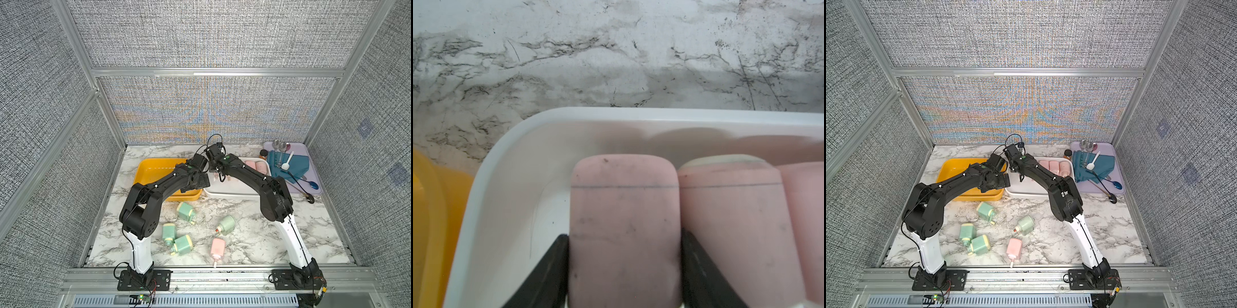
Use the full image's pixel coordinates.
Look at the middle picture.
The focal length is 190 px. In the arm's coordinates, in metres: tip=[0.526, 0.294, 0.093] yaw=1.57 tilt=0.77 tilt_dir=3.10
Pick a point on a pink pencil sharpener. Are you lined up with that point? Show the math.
Pink pencil sharpener: pixel (624, 209)
Where the gripper would land, going straight down: (624, 247)
Gap right in the picture ≈ -0.001 m
Gap up in the picture ≈ 0.017 m
Picture right, in the arm's axes = (cos(yaw), sin(yaw)) = (cos(1.57), sin(1.57)) = (0.001, 1.000)
Picture up, in the arm's axes = (-sin(yaw), cos(yaw)) = (-1.000, 0.001)
Move = gap right * picture right + gap up * picture up = -0.001 * (0.001, 1.000) + 0.017 * (-1.000, 0.001) = (-0.017, -0.001) m
Target = tip + move = (0.526, 0.294) + (-0.017, -0.001) = (0.509, 0.293) m
Length of the move = sqrt((-0.017)^2 + (-0.001)^2) = 0.017 m
Lined up (within 0.02 m)? 0.017 < 0.02, so yes
